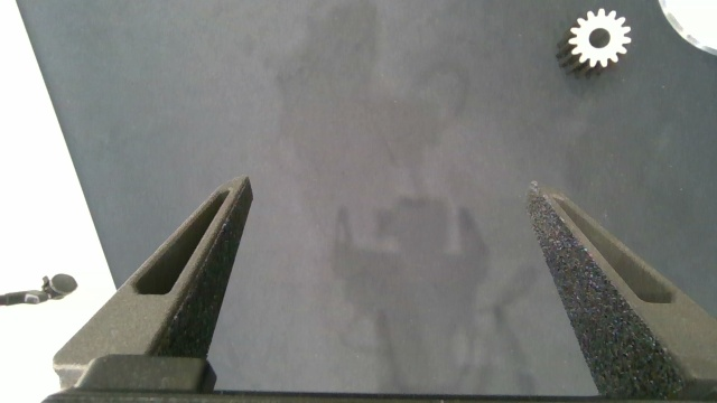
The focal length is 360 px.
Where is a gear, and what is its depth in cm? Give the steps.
Pixel: (596, 39)
Edge pixels: (573, 25), (616, 62)
Apparent span = sqrt((616 - 573)^2 + (62 - 25)^2) = 57 px
Real span: about 4.1 cm
Distance from the camera = focal length * real span / apparent span = 360 * 4.1 / 57 = 25.9 cm
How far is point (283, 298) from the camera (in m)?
0.329
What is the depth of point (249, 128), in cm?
32.6
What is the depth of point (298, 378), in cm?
33.0
